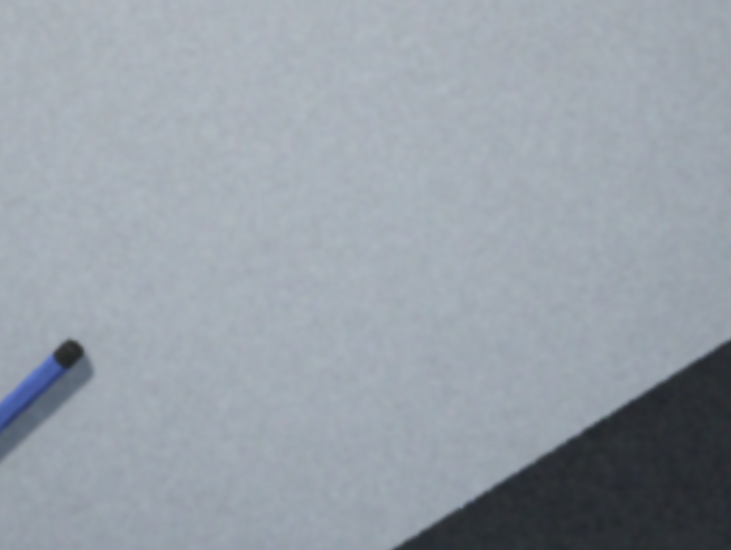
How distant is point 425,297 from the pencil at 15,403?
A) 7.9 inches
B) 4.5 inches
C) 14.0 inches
A
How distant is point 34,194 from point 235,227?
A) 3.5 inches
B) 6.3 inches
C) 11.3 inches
A
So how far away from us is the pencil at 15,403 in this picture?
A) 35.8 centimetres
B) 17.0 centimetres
A
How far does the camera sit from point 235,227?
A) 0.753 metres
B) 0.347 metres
B
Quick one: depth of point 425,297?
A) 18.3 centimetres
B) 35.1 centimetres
B
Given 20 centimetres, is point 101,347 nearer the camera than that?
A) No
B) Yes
A
